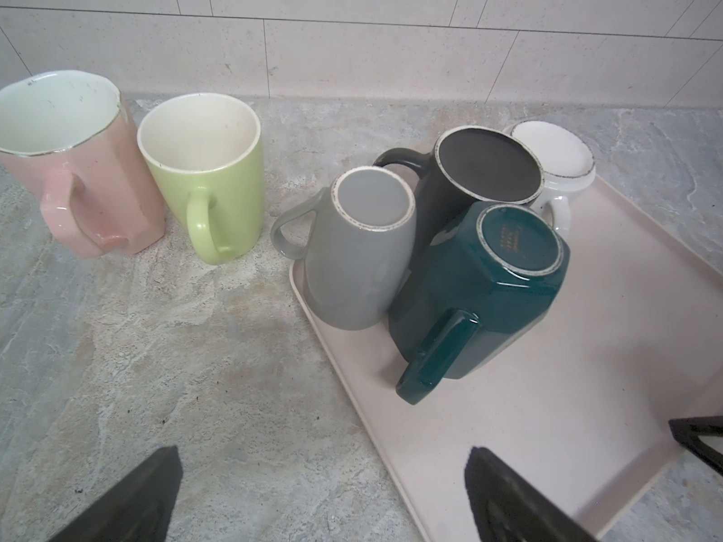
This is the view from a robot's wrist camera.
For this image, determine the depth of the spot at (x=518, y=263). 6.7 in
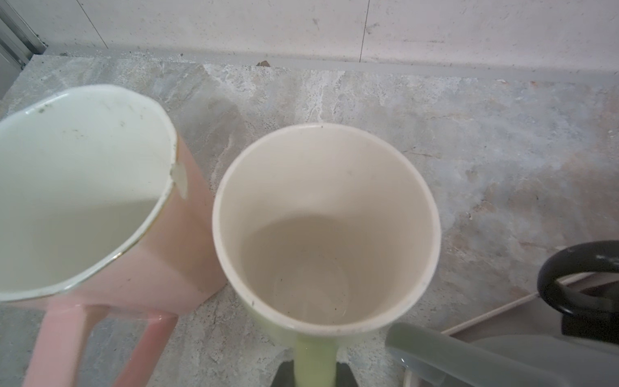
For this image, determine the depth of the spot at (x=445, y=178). 9.1 in
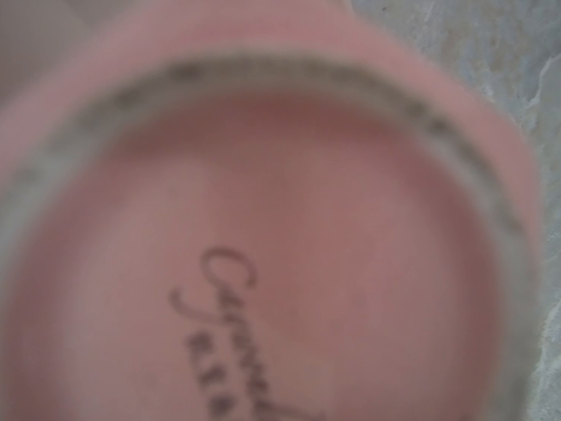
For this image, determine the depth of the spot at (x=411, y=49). 5.4 in
